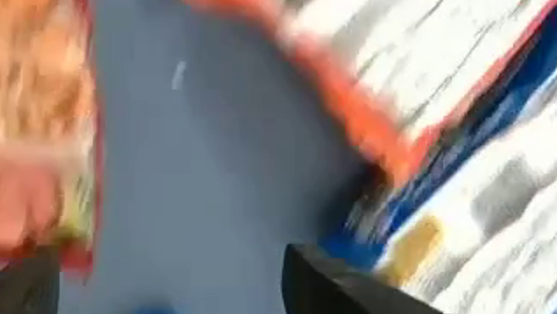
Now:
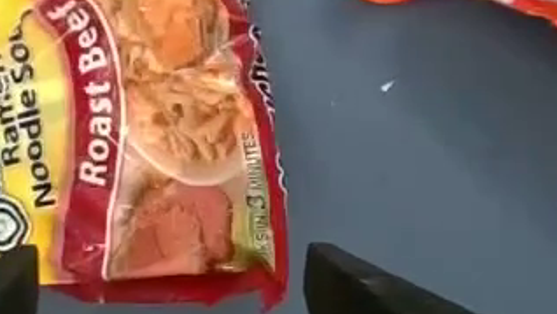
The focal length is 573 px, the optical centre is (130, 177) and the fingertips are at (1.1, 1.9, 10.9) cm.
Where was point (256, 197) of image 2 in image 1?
[86, 180]
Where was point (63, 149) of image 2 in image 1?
out of view
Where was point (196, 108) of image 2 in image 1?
[36, 75]
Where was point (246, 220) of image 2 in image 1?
[76, 202]
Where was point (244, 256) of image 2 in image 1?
[65, 235]
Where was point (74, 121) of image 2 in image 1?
out of view
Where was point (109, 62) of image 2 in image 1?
out of view
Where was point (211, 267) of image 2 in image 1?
[28, 243]
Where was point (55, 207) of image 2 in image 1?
out of view
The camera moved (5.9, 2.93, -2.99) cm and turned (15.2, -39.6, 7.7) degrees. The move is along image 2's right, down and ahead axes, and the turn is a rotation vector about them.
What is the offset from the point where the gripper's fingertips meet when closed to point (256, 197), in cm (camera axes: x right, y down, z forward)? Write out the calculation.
Same point in image 1: (86, 180)
Lens distortion: small
Without the rotation = (86, 180) rotated by (-15.2, 39.6, -7.7) degrees = (558, 336)
Shift in x = 558 - 256 = 302 px
Pixels from centre = 558 - 130 = 428 px
Depth = (focal length * move right - pixels from centre * move ahead) / shift = (573 * 5.9 - 428 * (-2.99)) / 302 = (3380.7 - (-1279.72)) / 302 = 4660.42 / 302 = 15.4 cm
Right of the camera = (x - centre x) * depth / focal length = (256 - 130) * 15.4 / 573 = 3.4 cm
Down from the camera = (y - centre y) * depth / focal length = (197 - 177) * 15.4 / 573 = 0.5 cm
Offset = (right, down, depth) - fingertips = (3.4, 0.5, 15.4) - (1.1, 1.9, 10.9) = (2.3, -1.4, 4.5) cm
Would the fingertips close on that exact spot? no
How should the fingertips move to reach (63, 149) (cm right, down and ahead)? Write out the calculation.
Same point in image 1: out of view, so can't triangulate
Estimated depth ≈ 18.1 cm
Right of the camera = (x - centre x) * depth / focal length = (63 - 130) * 18.1 / 573 = -2.1 cm
Down from the camera = (y - centre y) * depth / focal length = (149 - 177) * 18.1 / 573 = -0.9 cm
Offset = (right, down, depth) - fingertips = (-2.1, -0.9, 18.1) - (1.1, 1.9, 10.9) = (-3.2, -2.8, 7.2) cm
Would the fingertips close on that exact spot? no
